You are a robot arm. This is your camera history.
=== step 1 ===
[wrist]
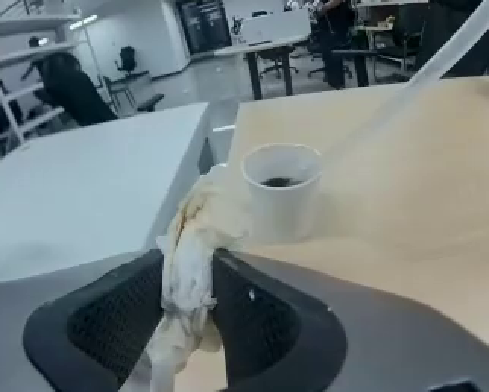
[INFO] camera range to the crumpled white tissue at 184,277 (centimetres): 10.8
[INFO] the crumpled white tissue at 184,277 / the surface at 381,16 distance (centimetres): 436.6
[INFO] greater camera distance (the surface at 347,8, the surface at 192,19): surface at 192,19
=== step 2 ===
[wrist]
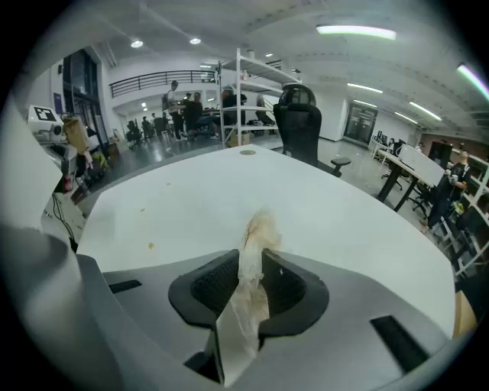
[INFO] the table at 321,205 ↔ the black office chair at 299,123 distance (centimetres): 69.5
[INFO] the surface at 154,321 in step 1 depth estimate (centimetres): 10.1
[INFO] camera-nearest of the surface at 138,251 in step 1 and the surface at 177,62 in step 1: surface at 138,251 in step 1
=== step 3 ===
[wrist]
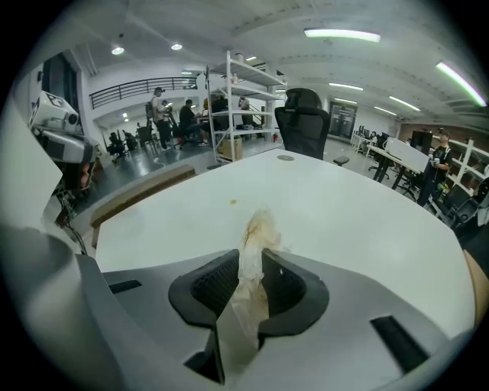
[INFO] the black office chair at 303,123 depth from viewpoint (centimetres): 67.0
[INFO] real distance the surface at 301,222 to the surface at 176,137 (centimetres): 359.2
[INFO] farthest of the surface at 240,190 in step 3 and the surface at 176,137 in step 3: surface at 176,137 in step 3
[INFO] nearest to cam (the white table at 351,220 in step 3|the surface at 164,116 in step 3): white table at 351,220 in step 3
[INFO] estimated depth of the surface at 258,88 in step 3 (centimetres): 251.8
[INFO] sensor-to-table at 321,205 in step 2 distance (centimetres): 18.5
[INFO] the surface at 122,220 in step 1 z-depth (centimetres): 25.5
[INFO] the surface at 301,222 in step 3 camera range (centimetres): 15.1
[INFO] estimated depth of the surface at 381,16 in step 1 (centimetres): 273.5
